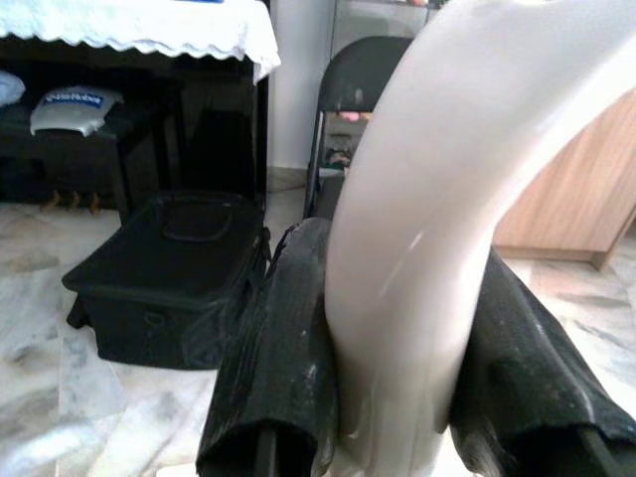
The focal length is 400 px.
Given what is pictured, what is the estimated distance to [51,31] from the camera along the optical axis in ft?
2.866

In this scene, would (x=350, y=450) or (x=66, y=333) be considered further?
(x=66, y=333)

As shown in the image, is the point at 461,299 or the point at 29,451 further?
the point at 29,451

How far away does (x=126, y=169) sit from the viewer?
1.046 m

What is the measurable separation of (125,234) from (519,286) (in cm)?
104.1

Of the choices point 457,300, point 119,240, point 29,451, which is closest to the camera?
point 457,300

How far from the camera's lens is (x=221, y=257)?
3.026ft

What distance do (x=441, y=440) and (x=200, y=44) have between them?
100.1 centimetres

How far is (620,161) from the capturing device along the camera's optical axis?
4.200ft

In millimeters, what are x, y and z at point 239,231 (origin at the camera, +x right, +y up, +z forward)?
(-207, 8, 1018)

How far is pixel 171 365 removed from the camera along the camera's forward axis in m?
0.915

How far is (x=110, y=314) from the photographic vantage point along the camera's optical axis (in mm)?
846

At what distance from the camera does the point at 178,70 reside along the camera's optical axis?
0.929m

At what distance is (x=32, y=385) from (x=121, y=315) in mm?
256

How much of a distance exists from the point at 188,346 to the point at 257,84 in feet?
2.471

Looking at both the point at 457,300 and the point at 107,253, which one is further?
the point at 107,253

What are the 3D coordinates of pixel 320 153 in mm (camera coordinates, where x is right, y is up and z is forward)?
(-2, 183, 907)

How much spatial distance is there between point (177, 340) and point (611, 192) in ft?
4.663

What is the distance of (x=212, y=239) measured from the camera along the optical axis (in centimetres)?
97.7

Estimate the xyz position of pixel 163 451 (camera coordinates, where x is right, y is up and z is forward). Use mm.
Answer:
(-314, -432, 786)

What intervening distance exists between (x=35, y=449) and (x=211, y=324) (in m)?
0.395

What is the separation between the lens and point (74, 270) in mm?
845

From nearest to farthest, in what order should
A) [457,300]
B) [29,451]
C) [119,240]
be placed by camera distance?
1. [457,300]
2. [29,451]
3. [119,240]
